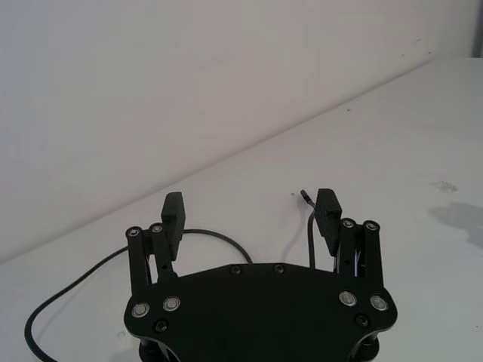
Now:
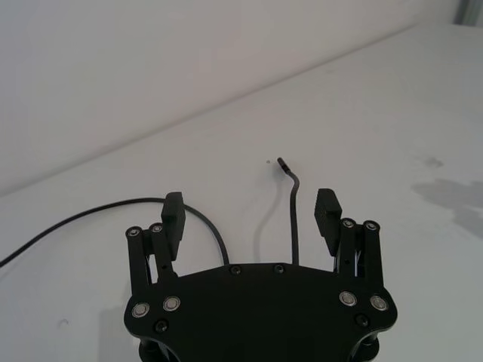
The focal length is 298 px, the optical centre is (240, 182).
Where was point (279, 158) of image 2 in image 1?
[302, 190]
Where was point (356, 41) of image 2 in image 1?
[372, 81]
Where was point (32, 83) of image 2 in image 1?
[97, 139]
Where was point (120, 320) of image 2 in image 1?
hidden
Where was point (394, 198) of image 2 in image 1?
[409, 222]
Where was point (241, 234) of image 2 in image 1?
[268, 259]
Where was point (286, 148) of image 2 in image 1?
[308, 181]
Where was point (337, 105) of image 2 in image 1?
[355, 140]
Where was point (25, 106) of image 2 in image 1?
[91, 157]
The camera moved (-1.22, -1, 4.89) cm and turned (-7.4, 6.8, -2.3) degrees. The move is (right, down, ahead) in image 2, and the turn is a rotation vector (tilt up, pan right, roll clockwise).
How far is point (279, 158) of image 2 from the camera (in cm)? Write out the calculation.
Match in image 1: (302, 190)
Lens distortion: small
With the camera's turn undone = (302, 190) rotated by (7.4, -6.8, 2.3) degrees = (266, 153)
Shift in x = 266 − 279 = -13 px
Pixels from centre = 266 − 240 = 26 px
Depth = (focal length × move right − pixels from centre × move ahead) ÷ shift = (298 × (-1.22) − 26 × 4.89) ÷ (-13) = (-363.56 − 127.14) ÷ (-13) = -490.7 ÷ (-13) = 37.7 cm
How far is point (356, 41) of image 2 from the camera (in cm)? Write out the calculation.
Match in image 1: (372, 81)
Lens distortion: small
With the camera's turn undone = (372, 81) rotated by (7.4, -6.8, 2.3) degrees = (342, 47)
Shift in x = 342 − 356 = -14 px
Pixels from centre = 342 − 240 = 102 px
Depth = (focal length × move right − pixels from centre × move ahead) ÷ shift = (298 × (-1.22) − 102 × 4.89) ÷ (-14) = (-363.56 − 498.78) ÷ (-14) = -862.34 ÷ (-14) = 61.6 cm
